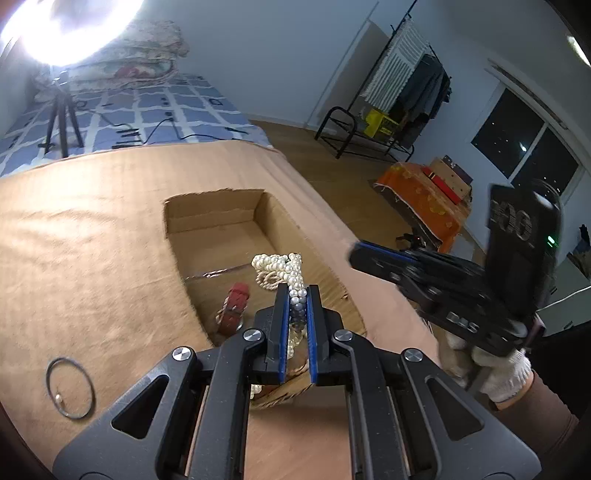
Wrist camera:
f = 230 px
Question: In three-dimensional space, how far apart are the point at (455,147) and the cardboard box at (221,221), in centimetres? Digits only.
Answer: 325.3

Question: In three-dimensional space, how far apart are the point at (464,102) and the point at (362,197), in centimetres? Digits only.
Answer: 239.8

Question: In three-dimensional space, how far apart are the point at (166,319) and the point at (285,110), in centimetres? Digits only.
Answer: 198.6

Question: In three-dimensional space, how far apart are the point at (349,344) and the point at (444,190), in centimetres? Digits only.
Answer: 193.1

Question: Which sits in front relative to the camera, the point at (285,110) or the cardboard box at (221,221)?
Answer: cardboard box at (221,221)

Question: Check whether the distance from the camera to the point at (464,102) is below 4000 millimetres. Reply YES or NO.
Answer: YES.

